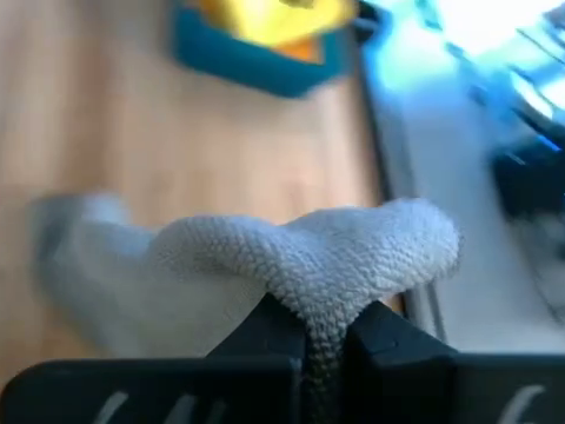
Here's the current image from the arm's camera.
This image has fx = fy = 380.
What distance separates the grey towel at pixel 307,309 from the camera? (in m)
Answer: 0.074
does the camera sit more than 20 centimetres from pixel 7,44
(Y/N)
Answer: Y.
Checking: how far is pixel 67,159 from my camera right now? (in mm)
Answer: 286
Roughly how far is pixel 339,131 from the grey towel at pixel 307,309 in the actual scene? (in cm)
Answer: 43.6
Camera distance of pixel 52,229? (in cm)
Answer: 26.6
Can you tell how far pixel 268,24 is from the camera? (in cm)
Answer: 39.3
